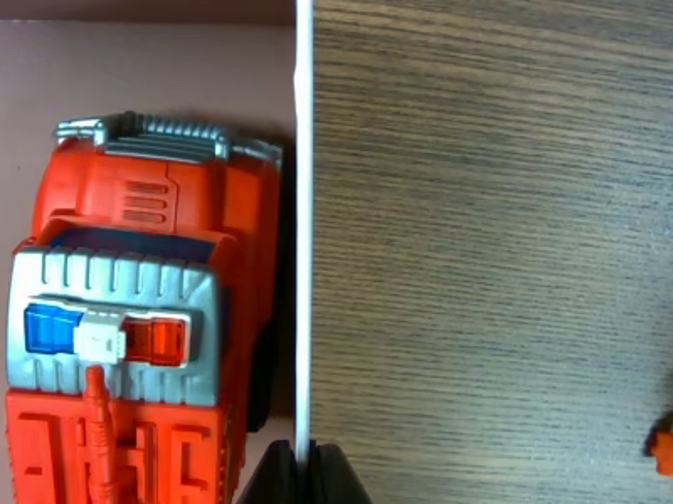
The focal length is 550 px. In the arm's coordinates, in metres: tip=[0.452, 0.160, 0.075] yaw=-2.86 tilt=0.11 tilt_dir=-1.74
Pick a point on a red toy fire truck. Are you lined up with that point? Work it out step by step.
Red toy fire truck: at (142, 289)
Spot straight below the gripper: (305, 324)
Error right in the image ~ -0.032 m
Error up in the image ~ 0.027 m
Image right, in the arm's axes = (cos(yaw), sin(yaw)) = (cos(-2.86), sin(-2.86)) = (-0.961, -0.278)
Image up, in the arm's axes = (-sin(yaw), cos(yaw)) = (0.278, -0.961)
Move = error right * image right + error up * image up = -0.032 * (-0.961, -0.278) + 0.027 * (0.278, -0.961) = (0.038, -0.017) m
New position = tip + move = (0.452, 0.160) + (0.038, -0.017) = (0.490, 0.143) m
Length of the move = sqrt(0.038**2 + (-0.017)**2) = 0.042 m
Lined up (within 0.02 m)? 0.042 >= 0.02, so no
